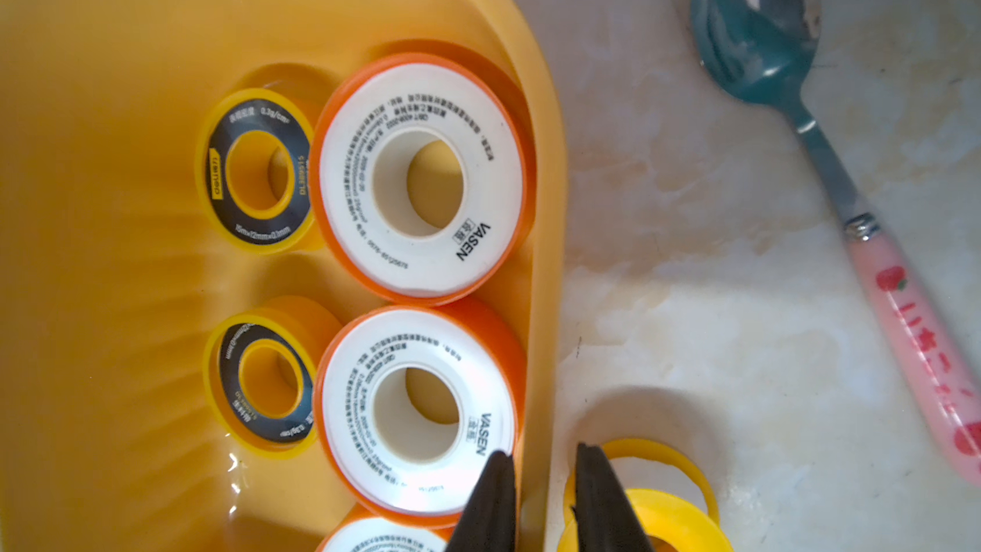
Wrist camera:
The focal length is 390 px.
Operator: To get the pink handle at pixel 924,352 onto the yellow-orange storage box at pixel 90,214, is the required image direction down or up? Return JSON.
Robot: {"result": "up"}
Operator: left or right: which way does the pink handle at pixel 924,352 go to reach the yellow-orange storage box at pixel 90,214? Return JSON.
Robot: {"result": "left"}
